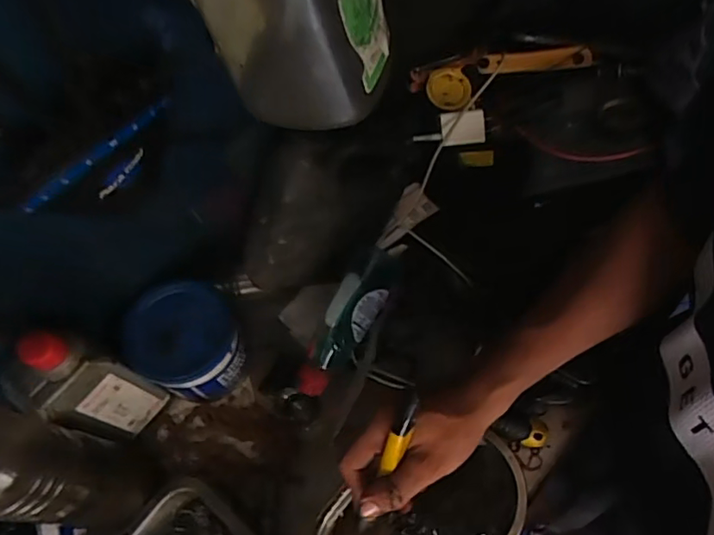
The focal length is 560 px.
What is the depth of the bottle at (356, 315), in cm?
58.5
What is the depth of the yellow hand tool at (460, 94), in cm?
65.1
